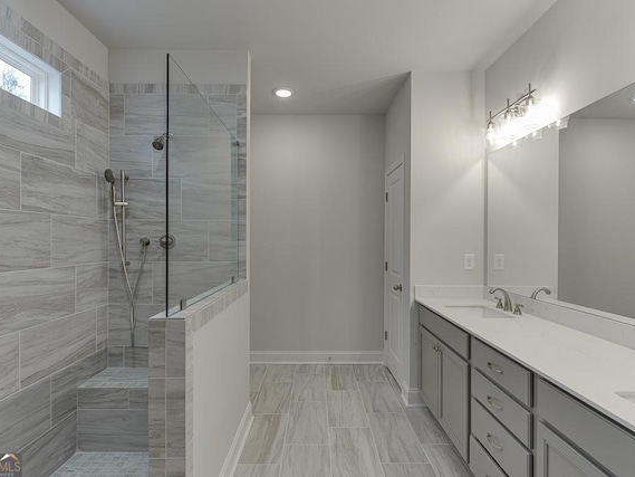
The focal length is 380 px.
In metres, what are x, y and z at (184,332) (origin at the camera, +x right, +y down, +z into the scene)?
(-0.50, 0.35, 1.40)

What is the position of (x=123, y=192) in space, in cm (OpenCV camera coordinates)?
(-139, -33, 265)

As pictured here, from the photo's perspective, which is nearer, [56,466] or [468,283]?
[56,466]

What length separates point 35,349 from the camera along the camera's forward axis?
6.38ft

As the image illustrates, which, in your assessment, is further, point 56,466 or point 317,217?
point 317,217

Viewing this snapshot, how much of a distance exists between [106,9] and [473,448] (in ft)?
10.5

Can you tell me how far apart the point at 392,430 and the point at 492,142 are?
2195mm

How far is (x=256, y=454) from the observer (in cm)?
230

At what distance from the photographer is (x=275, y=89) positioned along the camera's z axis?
3355 mm

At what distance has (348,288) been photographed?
4.03 metres

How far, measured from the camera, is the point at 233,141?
8.50 ft

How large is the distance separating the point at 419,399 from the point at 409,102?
2365mm

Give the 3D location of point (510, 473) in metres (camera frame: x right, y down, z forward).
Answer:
(0.80, 0.97, 1.58)

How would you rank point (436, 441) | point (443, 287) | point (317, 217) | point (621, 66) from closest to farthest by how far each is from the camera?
1. point (621, 66)
2. point (436, 441)
3. point (443, 287)
4. point (317, 217)

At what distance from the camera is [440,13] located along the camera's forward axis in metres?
2.26

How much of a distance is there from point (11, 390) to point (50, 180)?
3.60 ft

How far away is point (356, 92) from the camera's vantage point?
3.39 meters

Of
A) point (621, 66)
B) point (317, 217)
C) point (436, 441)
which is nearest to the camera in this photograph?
point (621, 66)

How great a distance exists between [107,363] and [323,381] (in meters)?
1.83

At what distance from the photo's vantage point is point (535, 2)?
2.17m

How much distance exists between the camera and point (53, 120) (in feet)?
6.89

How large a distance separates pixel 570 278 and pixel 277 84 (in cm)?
258

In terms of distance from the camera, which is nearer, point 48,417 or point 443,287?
point 48,417
